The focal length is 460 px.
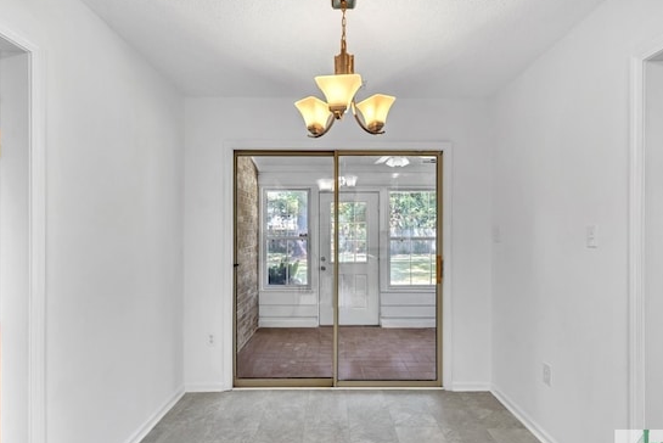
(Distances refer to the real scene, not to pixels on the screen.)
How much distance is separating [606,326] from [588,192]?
2.44ft

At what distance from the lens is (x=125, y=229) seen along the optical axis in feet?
9.92

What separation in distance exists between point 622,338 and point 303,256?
2.77m

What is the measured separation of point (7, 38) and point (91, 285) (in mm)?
1276

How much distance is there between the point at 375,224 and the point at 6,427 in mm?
3065

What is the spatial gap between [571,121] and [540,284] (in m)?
1.13

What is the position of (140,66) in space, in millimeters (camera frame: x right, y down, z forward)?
(-1337, -1088, 3291)

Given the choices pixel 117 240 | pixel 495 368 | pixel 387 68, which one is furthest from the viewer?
pixel 495 368

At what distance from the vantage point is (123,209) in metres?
2.99

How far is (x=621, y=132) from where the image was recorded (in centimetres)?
227

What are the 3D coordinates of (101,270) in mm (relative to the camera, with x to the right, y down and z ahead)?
(-1315, 283, 2695)

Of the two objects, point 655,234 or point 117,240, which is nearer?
point 655,234

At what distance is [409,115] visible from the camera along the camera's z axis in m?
4.24

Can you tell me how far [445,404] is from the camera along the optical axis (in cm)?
380

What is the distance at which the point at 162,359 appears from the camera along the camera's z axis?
12.0 feet

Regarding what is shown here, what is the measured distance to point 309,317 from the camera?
14.4 ft

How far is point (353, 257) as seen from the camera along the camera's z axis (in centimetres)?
437

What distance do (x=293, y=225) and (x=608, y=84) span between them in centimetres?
283

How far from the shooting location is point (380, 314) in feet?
14.4

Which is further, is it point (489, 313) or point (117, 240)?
point (489, 313)

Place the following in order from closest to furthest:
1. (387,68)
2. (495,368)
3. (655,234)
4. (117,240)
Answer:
(655,234) < (117,240) < (387,68) < (495,368)

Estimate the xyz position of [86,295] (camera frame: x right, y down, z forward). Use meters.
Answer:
(-1.31, 0.40, 2.53)

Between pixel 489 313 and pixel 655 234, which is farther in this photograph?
pixel 489 313
